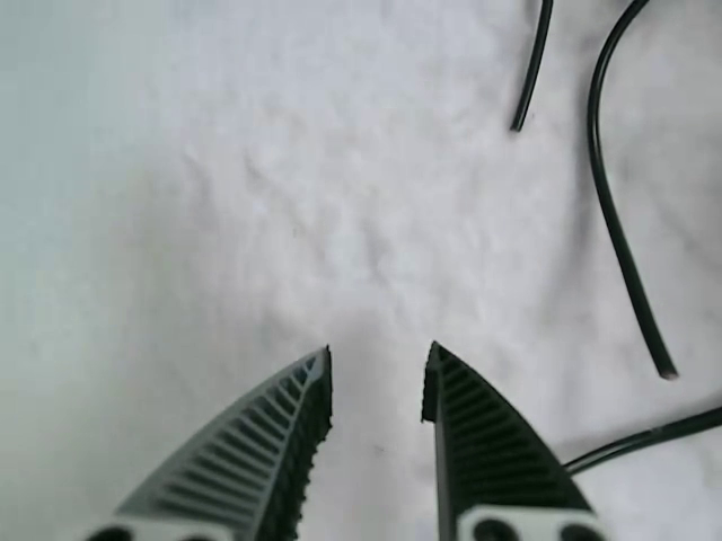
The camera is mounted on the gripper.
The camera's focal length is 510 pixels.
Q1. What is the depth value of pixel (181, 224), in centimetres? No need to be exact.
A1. 16 centimetres

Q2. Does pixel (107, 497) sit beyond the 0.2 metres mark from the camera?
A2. no

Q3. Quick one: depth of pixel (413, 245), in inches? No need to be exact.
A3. 6 inches

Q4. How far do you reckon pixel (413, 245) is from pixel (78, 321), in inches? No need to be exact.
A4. 4 inches

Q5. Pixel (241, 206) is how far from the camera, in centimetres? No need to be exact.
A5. 16 centimetres

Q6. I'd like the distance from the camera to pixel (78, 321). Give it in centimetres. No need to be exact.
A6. 17 centimetres

